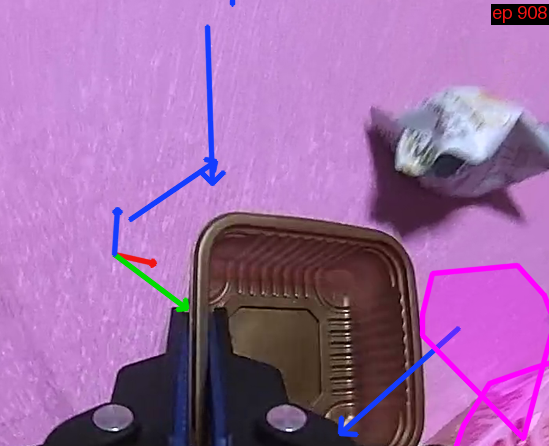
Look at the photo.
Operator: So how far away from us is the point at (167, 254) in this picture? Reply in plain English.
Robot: The estimated depth of the point at (167, 254) from the camera is 0.166 m.
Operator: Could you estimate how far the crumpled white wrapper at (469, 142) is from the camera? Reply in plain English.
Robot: The crumpled white wrapper at (469, 142) appears at a camera distance of 0.167 m.
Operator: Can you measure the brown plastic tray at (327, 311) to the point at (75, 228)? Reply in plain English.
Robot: The straight-line distance between the brown plastic tray at (327, 311) and the point at (75, 228) is 0.091 m.
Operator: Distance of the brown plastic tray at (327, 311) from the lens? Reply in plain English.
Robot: The z-distance from the camera to the brown plastic tray at (327, 311) is 0.139 m.
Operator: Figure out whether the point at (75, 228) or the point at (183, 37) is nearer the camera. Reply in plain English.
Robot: Between the point at (183, 37) and the point at (75, 228), the lens is nearest to the point at (75, 228).
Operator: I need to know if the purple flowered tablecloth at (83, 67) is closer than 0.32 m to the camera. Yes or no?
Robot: yes
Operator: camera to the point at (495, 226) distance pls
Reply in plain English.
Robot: The camera's distance to the point at (495, 226) comes out to 0.205 m.
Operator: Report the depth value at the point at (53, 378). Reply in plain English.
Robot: Along the camera's viewing axis, the point at (53, 378) is 0.140 m out.
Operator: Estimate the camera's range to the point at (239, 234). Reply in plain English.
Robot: In camera coordinates, the point at (239, 234) has a depth of 0.117 m.
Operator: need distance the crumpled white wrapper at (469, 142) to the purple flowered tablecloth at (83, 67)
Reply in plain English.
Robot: Between the crumpled white wrapper at (469, 142) and the purple flowered tablecloth at (83, 67), the distance is 0.158 m.
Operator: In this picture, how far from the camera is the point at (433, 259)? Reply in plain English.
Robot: The point at (433, 259) has a depth from the camera of 0.190 m.
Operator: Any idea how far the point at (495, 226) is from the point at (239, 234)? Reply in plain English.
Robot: Going straight from the point at (495, 226) to the point at (239, 234) covers 0.140 m.
